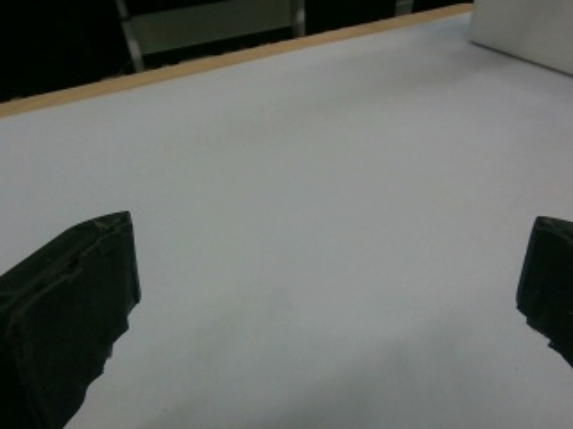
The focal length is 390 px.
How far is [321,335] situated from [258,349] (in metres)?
0.028

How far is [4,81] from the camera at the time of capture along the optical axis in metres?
1.629

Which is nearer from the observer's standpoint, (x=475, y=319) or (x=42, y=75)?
(x=475, y=319)

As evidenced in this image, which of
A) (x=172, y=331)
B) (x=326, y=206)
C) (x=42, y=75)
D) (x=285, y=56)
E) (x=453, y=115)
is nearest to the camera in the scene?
(x=172, y=331)

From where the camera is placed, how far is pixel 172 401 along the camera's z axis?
15.4 cm

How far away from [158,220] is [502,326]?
7.54 inches

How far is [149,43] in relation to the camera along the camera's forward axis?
157.3 centimetres

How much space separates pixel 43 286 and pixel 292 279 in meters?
0.145

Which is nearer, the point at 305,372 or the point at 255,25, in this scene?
the point at 305,372

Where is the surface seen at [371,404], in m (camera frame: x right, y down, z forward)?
(0.033, 0.074, 0.149)

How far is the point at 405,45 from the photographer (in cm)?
45.6

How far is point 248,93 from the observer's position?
37.1 cm

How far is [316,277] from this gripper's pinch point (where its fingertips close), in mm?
92

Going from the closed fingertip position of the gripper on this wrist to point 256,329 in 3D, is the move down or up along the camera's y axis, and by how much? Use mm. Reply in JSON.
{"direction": "down", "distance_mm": 50}

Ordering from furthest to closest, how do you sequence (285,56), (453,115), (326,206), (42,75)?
(42,75)
(285,56)
(453,115)
(326,206)

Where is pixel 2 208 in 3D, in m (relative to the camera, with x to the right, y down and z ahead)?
(-0.184, -0.004, 0.252)

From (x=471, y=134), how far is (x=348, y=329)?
20.3 cm

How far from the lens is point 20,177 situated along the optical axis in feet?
0.910

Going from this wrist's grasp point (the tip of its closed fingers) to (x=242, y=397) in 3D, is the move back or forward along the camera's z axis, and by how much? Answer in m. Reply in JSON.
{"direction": "forward", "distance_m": 0.043}

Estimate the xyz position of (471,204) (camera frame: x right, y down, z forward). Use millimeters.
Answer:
(113, -6, 235)

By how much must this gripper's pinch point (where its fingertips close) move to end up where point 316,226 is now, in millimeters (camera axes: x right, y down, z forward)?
(6, 5, 115)

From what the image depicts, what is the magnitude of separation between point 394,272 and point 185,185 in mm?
148

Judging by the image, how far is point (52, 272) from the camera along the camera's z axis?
0.212 ft

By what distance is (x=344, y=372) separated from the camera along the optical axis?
0.524ft

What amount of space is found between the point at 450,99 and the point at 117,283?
34.2cm

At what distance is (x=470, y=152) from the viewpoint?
0.278m

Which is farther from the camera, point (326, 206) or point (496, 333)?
point (326, 206)
